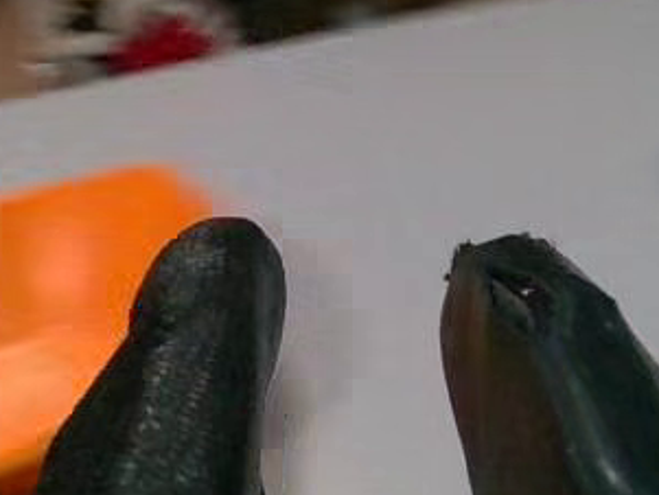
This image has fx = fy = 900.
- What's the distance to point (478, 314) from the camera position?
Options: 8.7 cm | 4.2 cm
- 8.7 cm
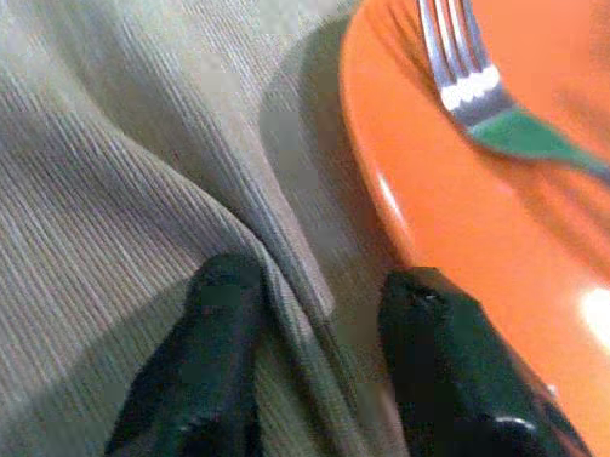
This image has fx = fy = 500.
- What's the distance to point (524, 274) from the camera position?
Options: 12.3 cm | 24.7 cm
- 12.3 cm
